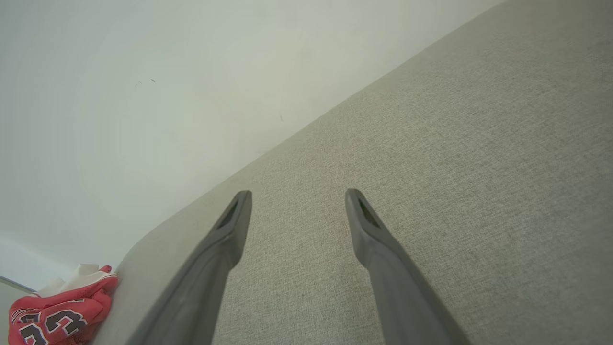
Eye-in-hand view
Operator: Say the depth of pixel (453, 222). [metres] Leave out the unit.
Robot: 0.162
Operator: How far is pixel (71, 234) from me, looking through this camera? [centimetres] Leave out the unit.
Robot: 82.0
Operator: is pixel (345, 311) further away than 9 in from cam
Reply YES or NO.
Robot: NO
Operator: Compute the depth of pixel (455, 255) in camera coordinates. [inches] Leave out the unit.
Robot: 5.9
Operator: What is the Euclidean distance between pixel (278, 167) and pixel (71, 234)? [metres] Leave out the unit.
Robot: 0.938
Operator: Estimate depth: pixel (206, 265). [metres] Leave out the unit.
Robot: 0.074
